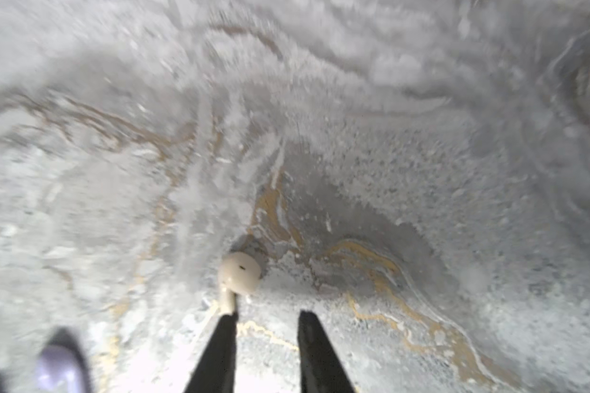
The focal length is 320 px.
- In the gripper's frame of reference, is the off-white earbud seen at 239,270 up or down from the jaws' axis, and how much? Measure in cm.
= down 2.1
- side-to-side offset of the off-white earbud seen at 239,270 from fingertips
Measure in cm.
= left 1.2
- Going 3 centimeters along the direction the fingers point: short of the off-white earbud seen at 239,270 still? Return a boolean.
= true
